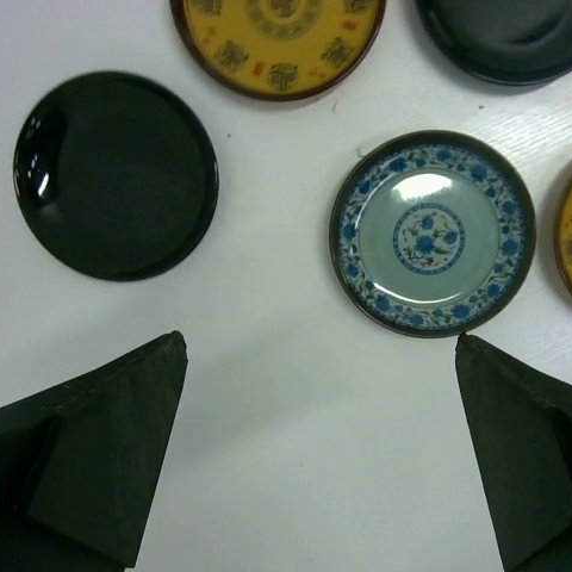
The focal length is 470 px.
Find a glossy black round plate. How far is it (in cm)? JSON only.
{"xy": [116, 176], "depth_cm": 34.4}
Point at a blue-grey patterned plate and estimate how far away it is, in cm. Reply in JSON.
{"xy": [434, 232], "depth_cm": 35.2}
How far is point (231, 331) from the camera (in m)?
0.367
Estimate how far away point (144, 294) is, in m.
0.363
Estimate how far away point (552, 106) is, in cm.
34.1
